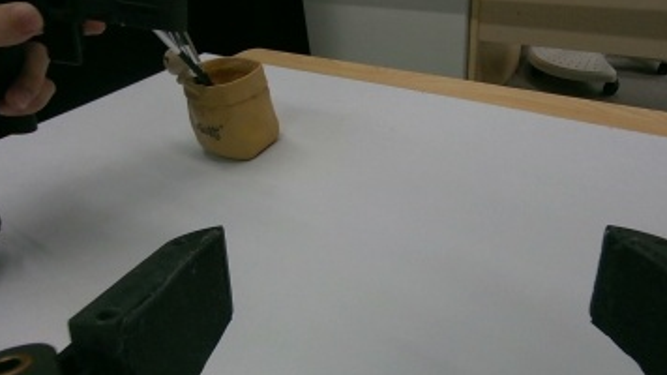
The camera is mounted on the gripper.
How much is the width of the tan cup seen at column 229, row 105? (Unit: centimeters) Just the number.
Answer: 7
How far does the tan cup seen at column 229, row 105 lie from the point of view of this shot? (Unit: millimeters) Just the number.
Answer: 358
